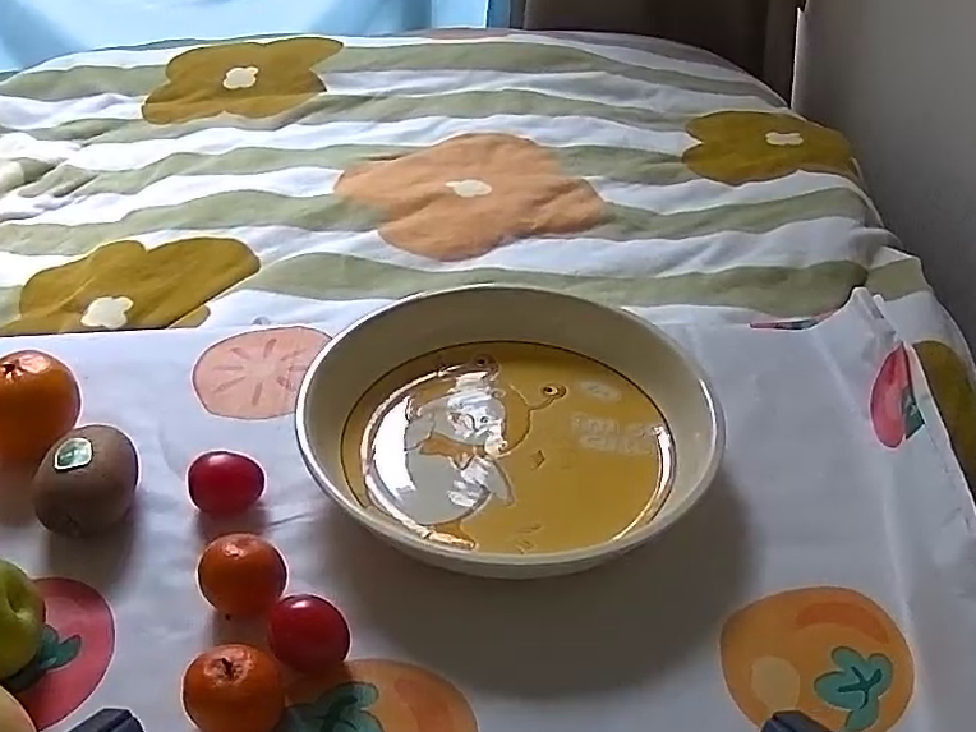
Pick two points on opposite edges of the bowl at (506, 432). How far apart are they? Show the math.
True size ≈ 19.8 cm
Edges: (297, 431), (723, 431)
Apparent size = 723 − 297 = 426 px
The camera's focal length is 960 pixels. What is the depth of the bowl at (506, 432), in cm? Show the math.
Distance = focal length × true size / apparent size = 960 × 19.8 / 426 = 44.6 cm
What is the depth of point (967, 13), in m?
0.944
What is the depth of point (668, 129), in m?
1.143
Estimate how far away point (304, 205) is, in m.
0.995
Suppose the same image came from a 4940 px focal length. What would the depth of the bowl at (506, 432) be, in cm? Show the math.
Distance = focal length × true size / apparent size = 4940 × 19.8 / 426 = 229.6 cm
